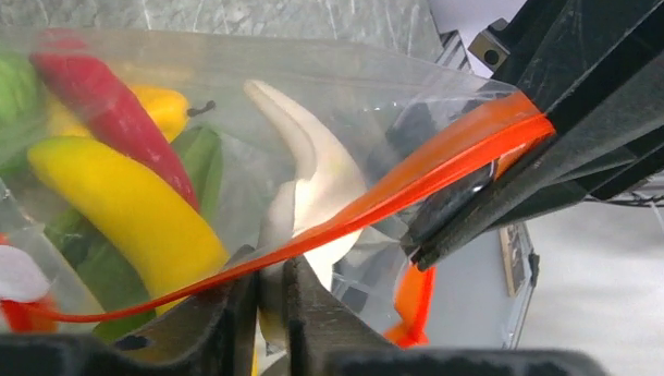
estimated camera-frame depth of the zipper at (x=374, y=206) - 117 millimetres.
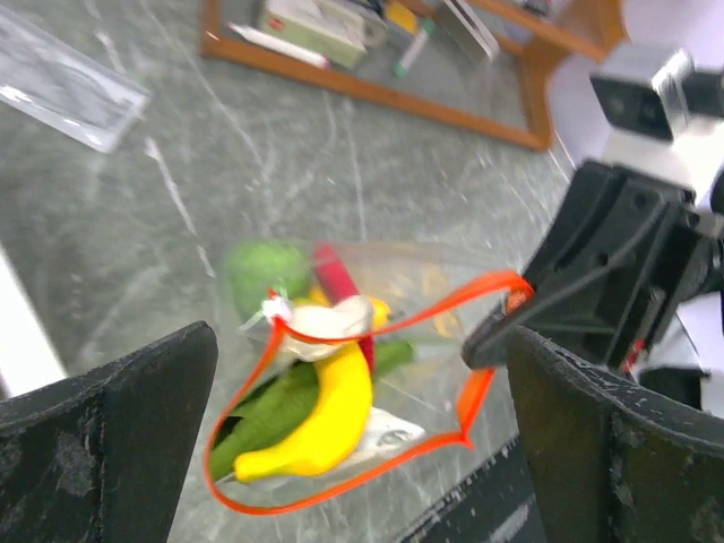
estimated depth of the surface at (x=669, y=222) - 226 millimetres.
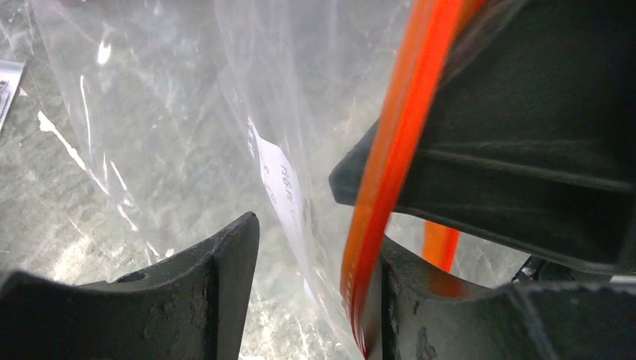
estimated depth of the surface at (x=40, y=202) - 276 millimetres.
